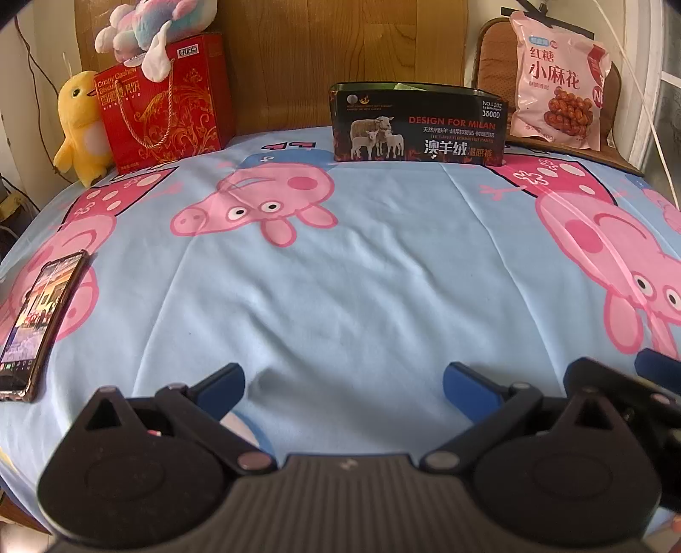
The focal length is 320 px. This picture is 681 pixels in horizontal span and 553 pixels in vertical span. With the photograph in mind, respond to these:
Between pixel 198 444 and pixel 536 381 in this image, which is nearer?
pixel 198 444

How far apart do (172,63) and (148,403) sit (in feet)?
1.48

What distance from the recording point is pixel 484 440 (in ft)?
0.21

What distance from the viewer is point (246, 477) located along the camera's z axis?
0.169 feet

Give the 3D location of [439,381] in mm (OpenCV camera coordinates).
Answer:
(42, 41, 139)

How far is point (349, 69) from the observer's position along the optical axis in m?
0.42

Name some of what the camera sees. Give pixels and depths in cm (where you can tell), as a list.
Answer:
- blue sheet (341,263): 19.8 cm
- yellow plush chick (83,125)
- pastel plush (149,25)
- phone (40,323)
- pink snack bag (555,81): 32.7 cm
- red cashew-biscuit gift box (163,99): 33.4 cm

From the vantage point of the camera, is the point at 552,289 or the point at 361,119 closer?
the point at 552,289

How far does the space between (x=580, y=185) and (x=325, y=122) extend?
1.318ft

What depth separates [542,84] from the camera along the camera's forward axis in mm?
341

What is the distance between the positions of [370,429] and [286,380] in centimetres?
4.6

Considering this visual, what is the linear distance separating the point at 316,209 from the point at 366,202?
4.1 cm

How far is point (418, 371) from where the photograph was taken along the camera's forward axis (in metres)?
0.14

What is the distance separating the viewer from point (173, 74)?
1.019ft

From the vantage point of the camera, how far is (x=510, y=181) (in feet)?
0.92

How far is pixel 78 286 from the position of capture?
19.5 centimetres

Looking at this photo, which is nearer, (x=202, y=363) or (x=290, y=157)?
(x=202, y=363)

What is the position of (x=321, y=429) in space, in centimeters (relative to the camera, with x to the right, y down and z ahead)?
(-1.2, 5.8, 12.6)
